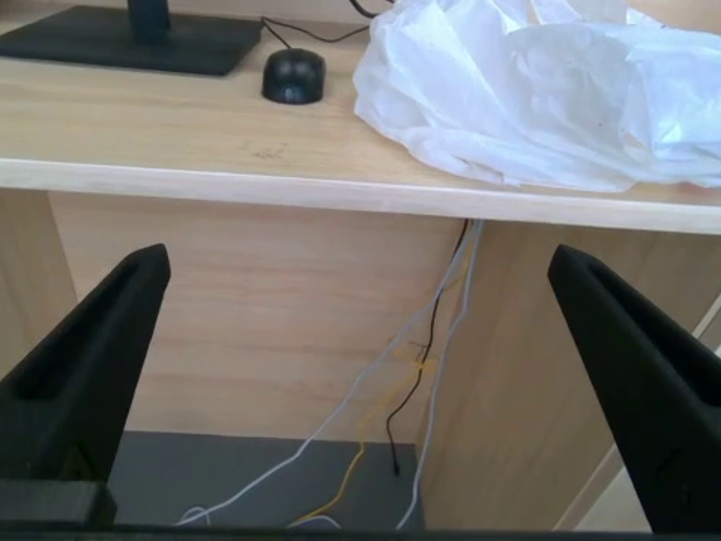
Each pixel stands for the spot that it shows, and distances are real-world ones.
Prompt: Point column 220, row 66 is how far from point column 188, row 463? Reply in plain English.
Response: About 89.4 cm apart.

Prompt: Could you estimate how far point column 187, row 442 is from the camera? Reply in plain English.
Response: Depth: 106.2 cm.

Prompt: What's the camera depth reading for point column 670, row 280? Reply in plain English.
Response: The depth is 41.5 cm.

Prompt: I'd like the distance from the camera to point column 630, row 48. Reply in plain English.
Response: Maybe 20.9 cm.

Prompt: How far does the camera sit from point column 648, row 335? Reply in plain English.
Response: Point column 648, row 335 sits about 10.3 cm away.

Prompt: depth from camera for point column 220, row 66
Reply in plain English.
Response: Point column 220, row 66 sits about 43.3 cm away.

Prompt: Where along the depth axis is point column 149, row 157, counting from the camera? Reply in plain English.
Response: It's about 30.4 cm away.

